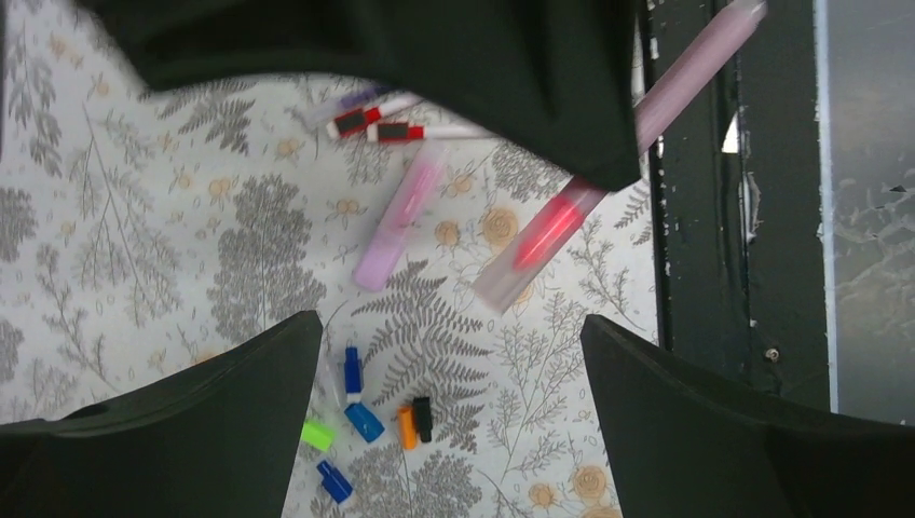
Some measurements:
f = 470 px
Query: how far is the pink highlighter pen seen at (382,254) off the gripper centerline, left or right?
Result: Left 0.053 m
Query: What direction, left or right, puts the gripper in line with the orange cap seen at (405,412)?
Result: Left
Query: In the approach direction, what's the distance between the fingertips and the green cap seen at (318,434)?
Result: 0.044 m
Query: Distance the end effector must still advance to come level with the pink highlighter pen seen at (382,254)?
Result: 0.137 m
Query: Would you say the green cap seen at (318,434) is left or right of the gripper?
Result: Left
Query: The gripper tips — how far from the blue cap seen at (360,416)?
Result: 0.232 m
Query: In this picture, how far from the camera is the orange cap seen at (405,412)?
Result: 0.351 m
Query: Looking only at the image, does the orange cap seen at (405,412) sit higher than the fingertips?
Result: No
